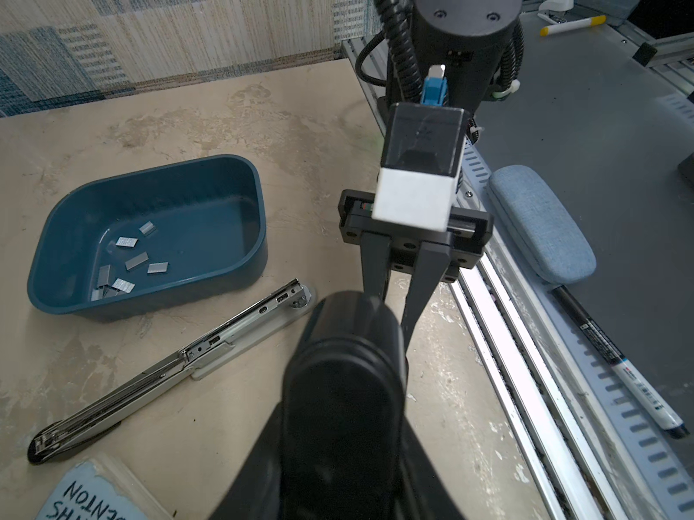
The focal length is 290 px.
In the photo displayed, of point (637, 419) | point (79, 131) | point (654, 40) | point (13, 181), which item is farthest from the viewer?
point (654, 40)

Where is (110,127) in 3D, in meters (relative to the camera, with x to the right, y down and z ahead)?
(-0.419, -0.221, 0.493)

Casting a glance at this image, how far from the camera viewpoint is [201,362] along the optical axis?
0.30m

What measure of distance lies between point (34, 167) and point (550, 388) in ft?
2.54

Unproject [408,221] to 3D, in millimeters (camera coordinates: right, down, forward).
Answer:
(25, -15, 120)

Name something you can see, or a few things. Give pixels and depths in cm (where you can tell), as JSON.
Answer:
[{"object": "raised black lid", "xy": [341, 382]}, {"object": "blue tub", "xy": [205, 288], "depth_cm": 31.2}]

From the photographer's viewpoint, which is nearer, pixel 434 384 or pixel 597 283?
pixel 434 384

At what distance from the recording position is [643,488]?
267mm

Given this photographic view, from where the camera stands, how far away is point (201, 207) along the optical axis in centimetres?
40.5

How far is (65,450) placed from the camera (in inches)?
10.20

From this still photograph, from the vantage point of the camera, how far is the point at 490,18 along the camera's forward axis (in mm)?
157

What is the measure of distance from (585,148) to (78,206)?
704mm

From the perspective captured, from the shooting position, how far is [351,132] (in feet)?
1.57

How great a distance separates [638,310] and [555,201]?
5.45 inches

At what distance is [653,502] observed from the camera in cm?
26.3

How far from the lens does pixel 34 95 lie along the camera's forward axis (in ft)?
1.80

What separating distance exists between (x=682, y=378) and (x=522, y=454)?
17.8cm

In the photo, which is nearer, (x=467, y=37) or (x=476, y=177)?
(x=467, y=37)
